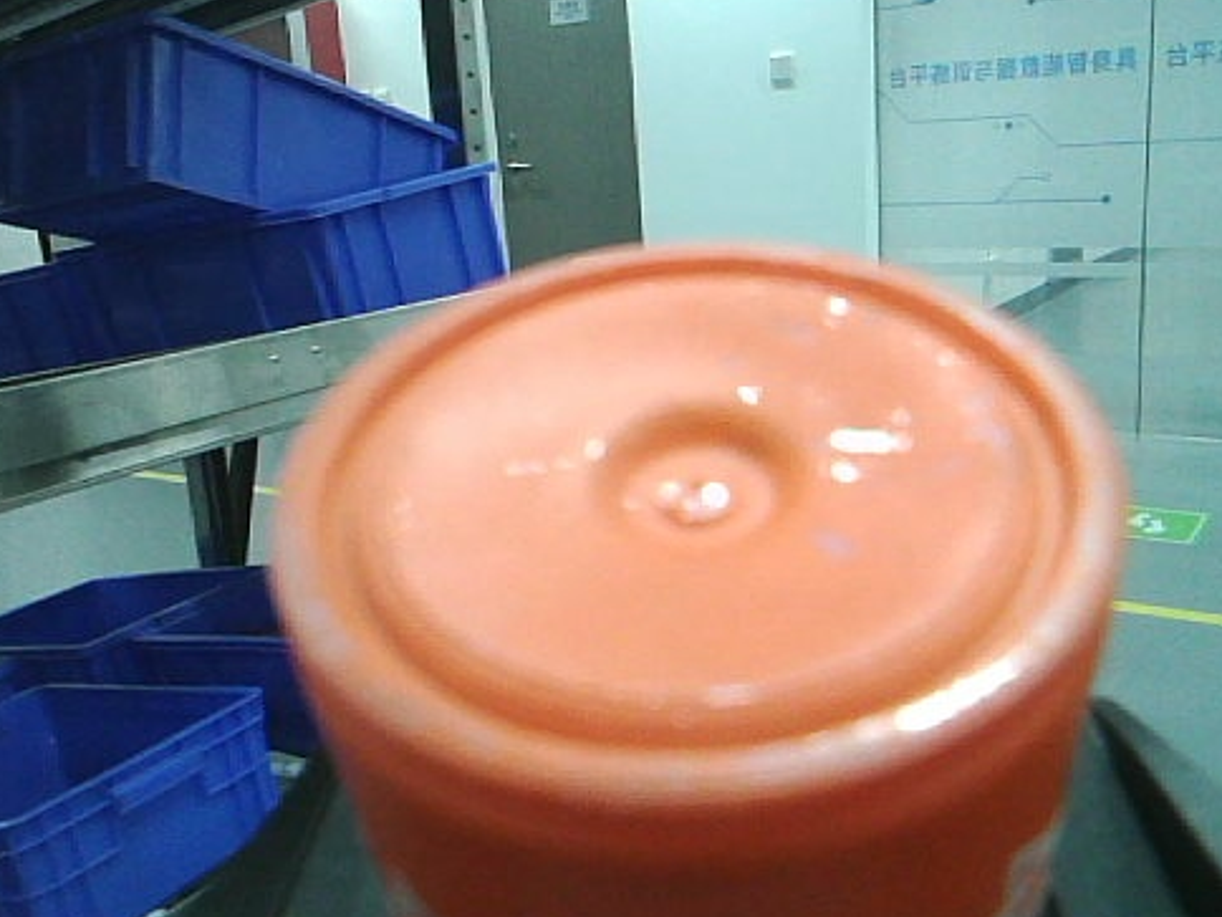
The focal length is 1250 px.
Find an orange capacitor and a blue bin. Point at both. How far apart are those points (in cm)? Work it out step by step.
Orange capacitor: at (695, 574), depth ~ 7.2 cm
Blue bin: at (135, 127), depth ~ 120.9 cm
Gap in the image plane ~ 63.3 cm
Depth gap = 120.9 - 7.2 = 113.7 cm
Total distance = sqrt(gap in the image plane**2 + depth gap**2) = sqrt(63.3**2 + 113.7**2) = 130.1 cm
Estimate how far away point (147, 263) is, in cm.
128.9
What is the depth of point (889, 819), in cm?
6.5
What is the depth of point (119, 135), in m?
1.221
